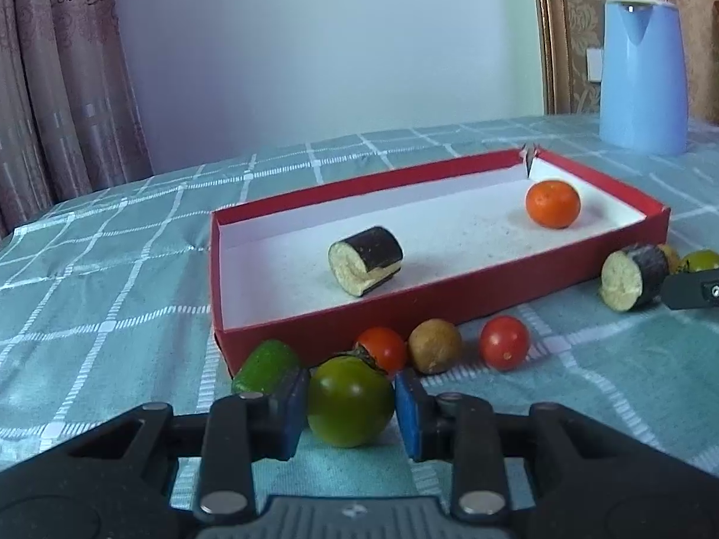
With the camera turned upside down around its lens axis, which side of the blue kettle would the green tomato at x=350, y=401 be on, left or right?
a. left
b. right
b.

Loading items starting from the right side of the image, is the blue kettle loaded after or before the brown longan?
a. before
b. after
a.

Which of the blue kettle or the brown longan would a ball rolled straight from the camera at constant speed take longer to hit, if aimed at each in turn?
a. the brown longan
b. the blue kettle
b.

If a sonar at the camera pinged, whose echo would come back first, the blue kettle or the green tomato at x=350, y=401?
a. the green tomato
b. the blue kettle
a.

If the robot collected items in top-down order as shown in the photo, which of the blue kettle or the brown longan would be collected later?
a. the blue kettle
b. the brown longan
b.

